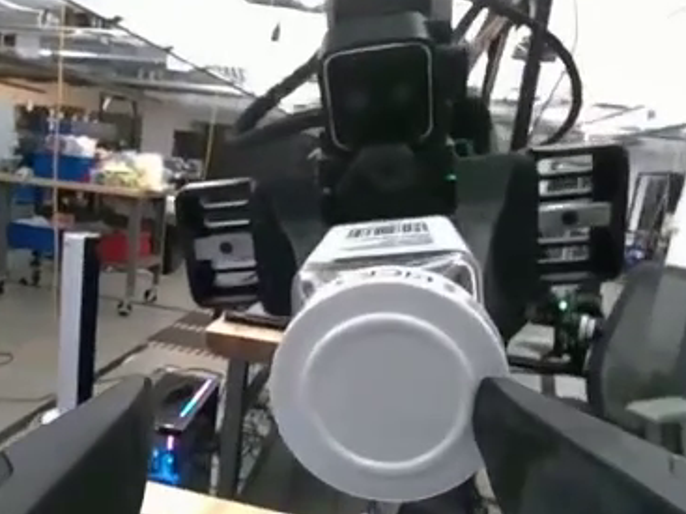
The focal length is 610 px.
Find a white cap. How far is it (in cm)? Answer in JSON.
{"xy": [389, 352], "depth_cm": 10.6}
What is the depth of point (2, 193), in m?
4.929
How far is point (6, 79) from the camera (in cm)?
519.2
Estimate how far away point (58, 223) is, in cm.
485.5
